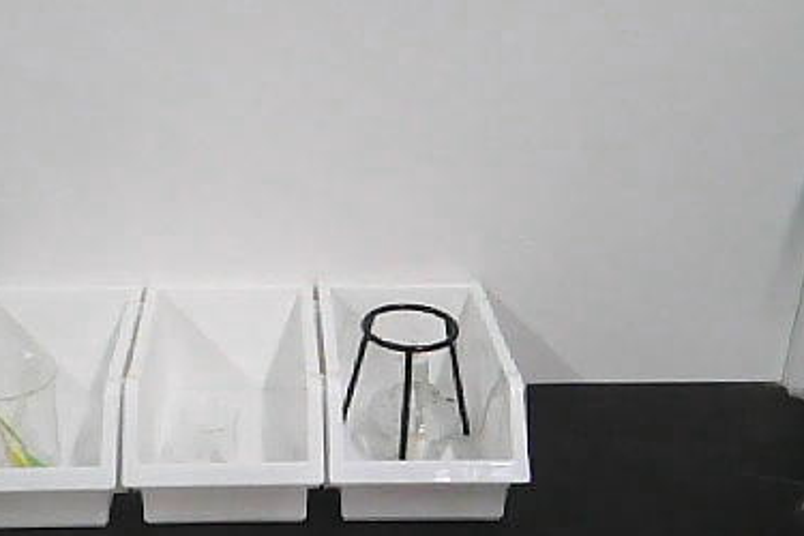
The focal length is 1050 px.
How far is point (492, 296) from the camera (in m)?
0.989
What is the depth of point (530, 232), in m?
0.972
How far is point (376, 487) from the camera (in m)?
0.817
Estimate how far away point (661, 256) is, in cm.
99.4
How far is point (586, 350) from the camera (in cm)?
102.3
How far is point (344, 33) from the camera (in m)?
0.895
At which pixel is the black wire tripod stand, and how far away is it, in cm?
(367, 324), 98.8 cm
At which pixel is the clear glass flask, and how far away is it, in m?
(434, 425), 0.917 m
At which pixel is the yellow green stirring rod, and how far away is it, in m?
(22, 455), 0.899 m
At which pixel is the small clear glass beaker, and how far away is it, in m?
(209, 444), 0.922 m
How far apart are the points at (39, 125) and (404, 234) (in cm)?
34.0
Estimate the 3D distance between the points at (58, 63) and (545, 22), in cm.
41.6
